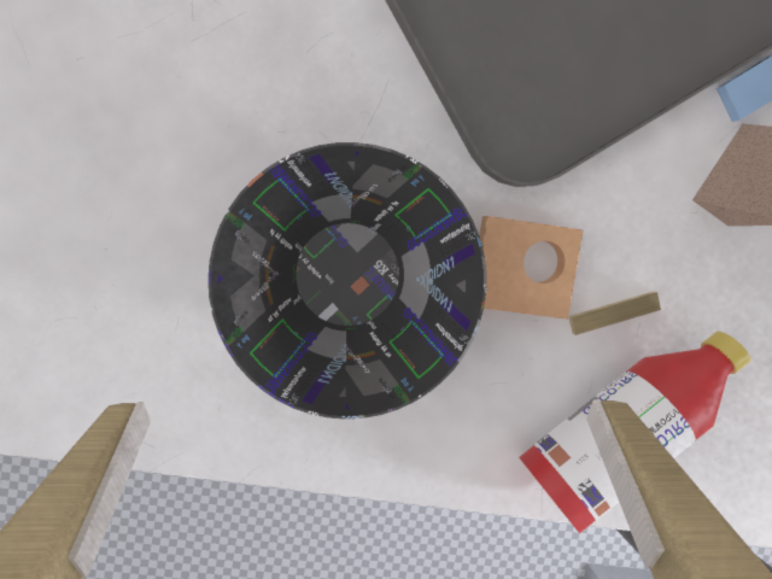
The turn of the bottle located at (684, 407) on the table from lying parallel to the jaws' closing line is 38°.
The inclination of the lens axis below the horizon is 82°.
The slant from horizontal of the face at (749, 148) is 62°.
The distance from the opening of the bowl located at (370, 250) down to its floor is 72mm.
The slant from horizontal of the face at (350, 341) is 55°.
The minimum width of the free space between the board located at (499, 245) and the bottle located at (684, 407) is 58mm.
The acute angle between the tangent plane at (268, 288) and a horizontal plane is 56°.
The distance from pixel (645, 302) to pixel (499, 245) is 128mm.
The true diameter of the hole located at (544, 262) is 32mm.
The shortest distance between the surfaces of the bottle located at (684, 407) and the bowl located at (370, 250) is 107mm.
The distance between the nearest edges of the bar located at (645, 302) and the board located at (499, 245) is 6mm.
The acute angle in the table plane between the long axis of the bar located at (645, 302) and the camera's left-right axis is 15°.
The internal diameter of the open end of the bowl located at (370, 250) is 164mm.
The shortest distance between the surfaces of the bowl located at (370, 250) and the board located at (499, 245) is 39mm.
